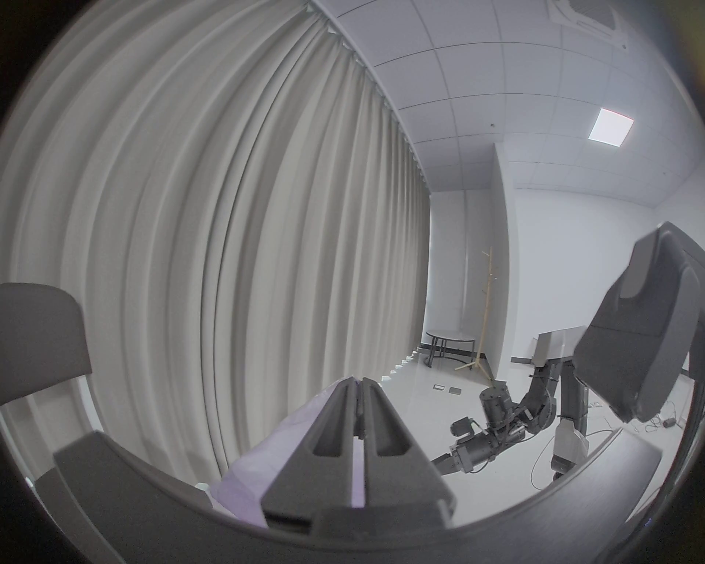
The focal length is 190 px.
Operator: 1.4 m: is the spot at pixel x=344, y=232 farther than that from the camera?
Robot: No.
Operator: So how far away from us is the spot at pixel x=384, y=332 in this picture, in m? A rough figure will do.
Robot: About 1.6 m.
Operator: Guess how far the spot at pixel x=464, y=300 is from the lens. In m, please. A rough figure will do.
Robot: About 2.6 m.
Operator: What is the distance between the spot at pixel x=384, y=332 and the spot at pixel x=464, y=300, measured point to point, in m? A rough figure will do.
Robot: About 1.8 m.
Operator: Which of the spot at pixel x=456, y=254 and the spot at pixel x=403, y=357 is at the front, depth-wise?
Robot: The spot at pixel x=403, y=357.
